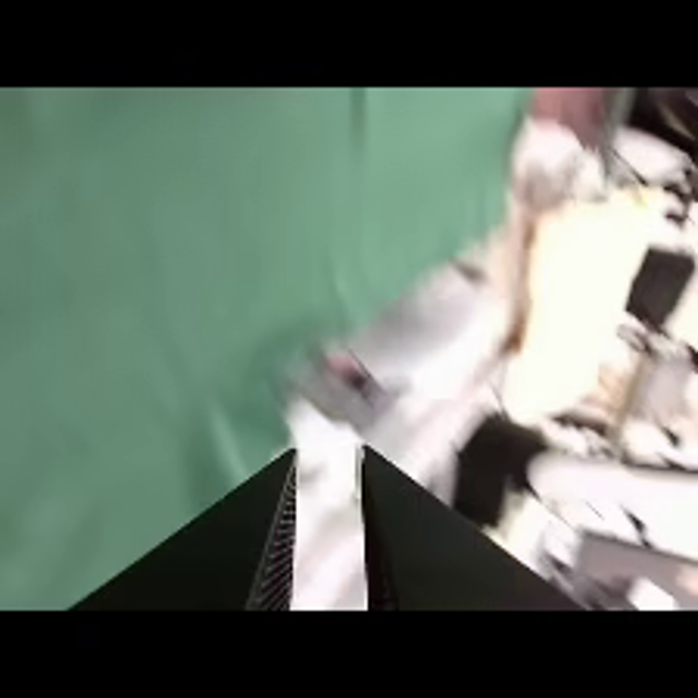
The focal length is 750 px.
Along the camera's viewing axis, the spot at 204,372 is 44.8 cm out.
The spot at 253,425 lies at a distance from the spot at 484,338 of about 44.0 cm.
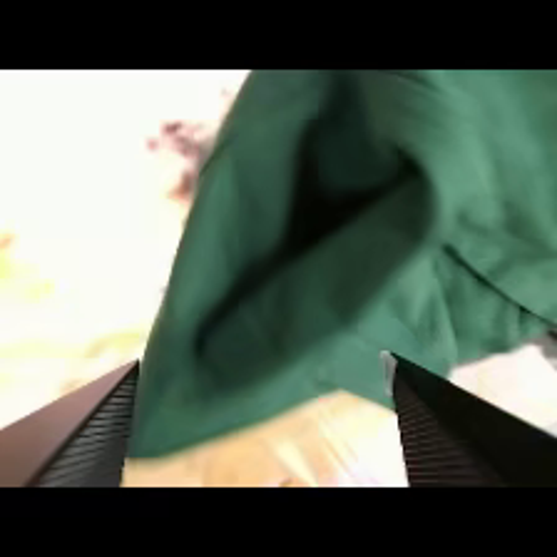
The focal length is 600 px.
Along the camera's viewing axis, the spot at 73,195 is 31.3 cm out.
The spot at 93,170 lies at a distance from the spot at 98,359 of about 10.0 cm.
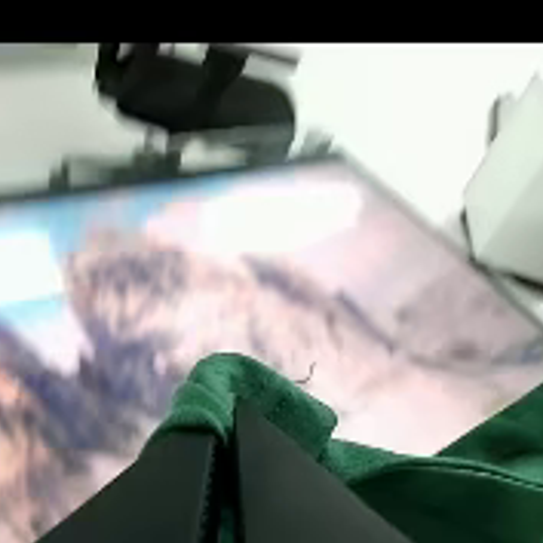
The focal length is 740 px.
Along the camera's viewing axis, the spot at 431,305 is 117.5 cm out.
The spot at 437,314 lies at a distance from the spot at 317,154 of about 43.1 cm.
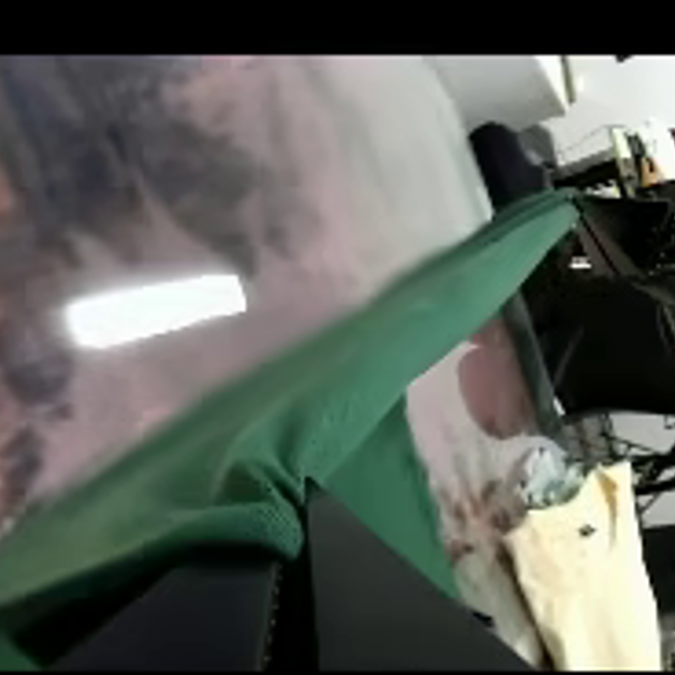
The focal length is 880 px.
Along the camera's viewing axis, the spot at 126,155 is 60.7 cm out.
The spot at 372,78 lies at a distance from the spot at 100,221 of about 55.7 cm.
